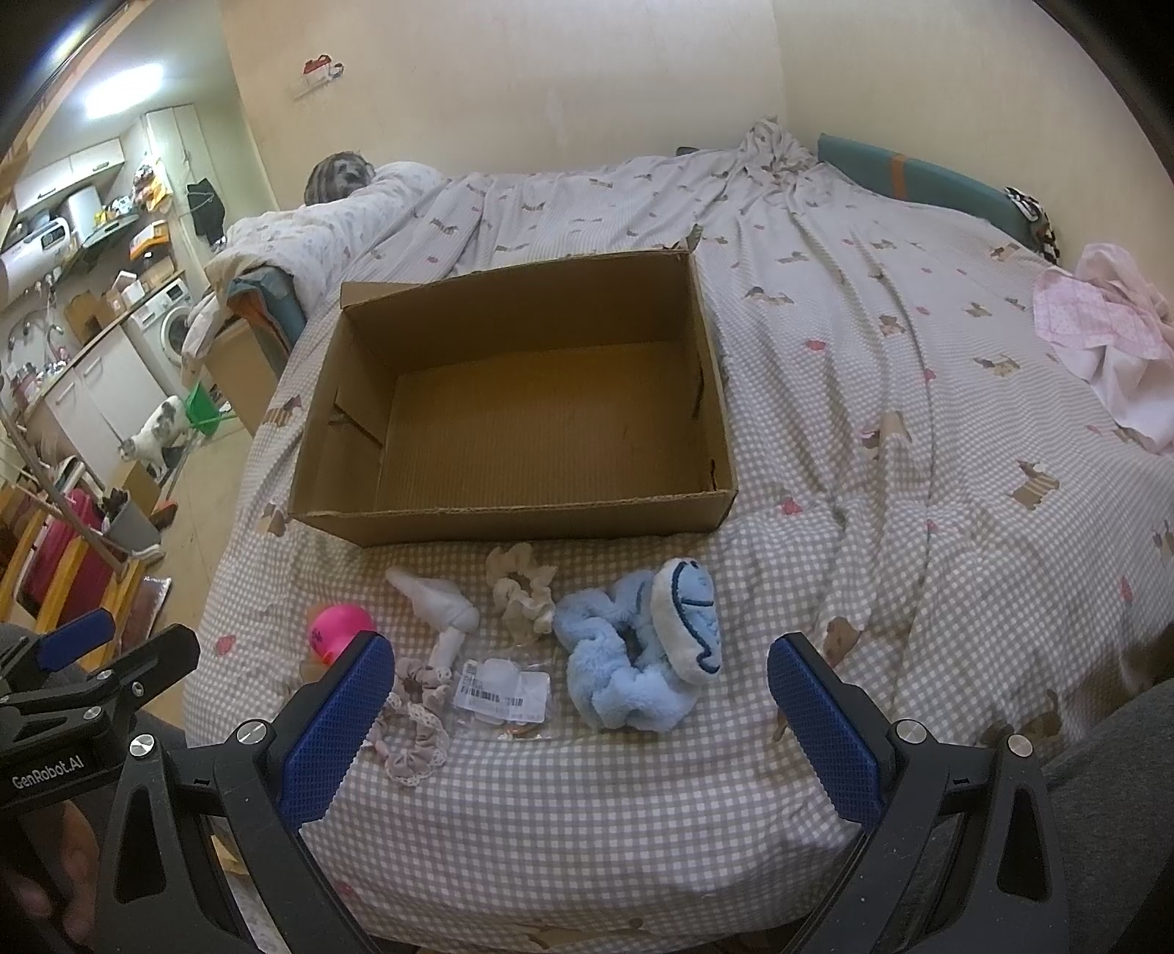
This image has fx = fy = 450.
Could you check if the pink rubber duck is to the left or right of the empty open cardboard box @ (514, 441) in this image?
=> left
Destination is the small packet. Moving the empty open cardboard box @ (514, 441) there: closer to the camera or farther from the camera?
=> closer
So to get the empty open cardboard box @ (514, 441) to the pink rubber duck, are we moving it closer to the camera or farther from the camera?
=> closer
